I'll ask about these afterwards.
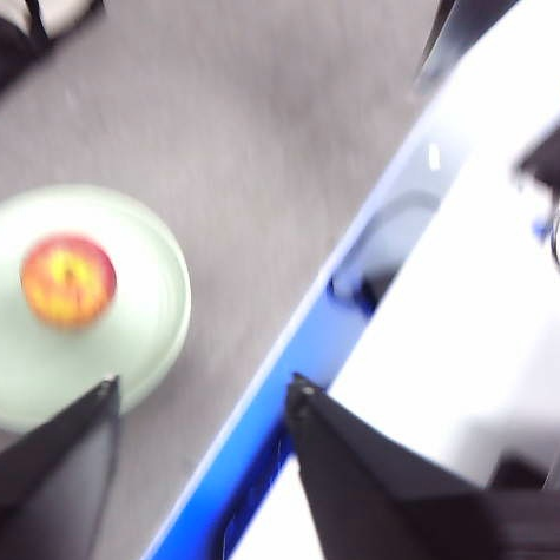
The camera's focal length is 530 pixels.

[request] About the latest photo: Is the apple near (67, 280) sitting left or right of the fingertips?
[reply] Left.
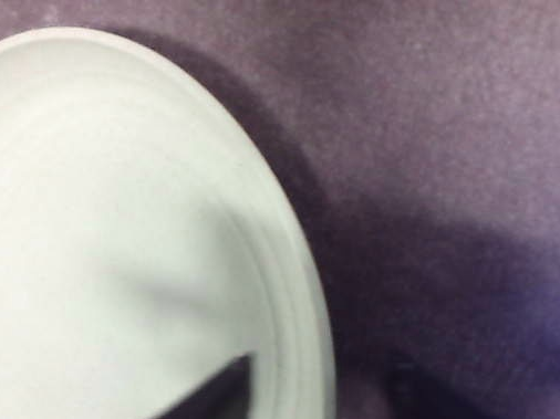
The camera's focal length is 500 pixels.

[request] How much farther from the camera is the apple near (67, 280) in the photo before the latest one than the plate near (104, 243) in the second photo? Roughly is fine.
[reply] 21 centimetres.
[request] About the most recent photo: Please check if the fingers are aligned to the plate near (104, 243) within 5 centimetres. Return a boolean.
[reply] False
